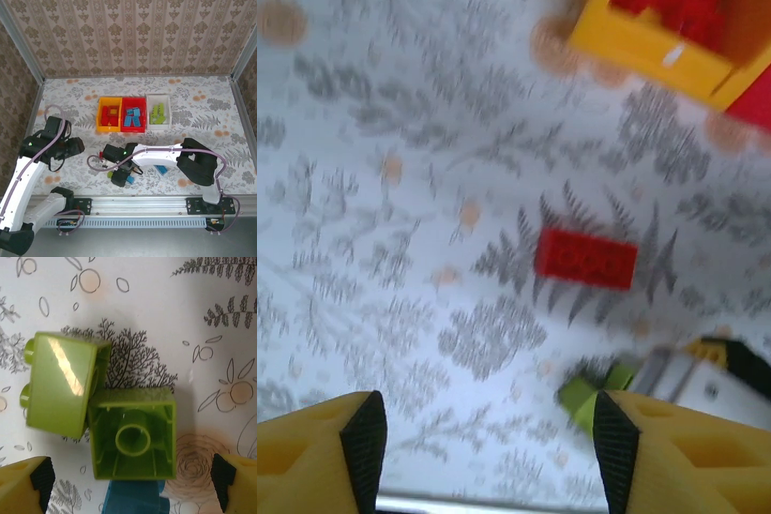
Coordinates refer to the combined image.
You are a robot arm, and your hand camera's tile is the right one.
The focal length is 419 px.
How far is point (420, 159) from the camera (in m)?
0.27
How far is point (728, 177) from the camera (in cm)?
31.9
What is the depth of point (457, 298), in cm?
28.1
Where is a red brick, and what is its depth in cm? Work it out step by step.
Location: (585, 258)
Endpoints: (536, 249), (634, 269)
Size in pixels = √((634 − 536)² + (269 − 249)²) = 100 px
Physical size ≈ 6.8 cm
Depth = focal length × physical size ÷ size in pixels = 419 × 6.8 ÷ 100 = 28.5 cm
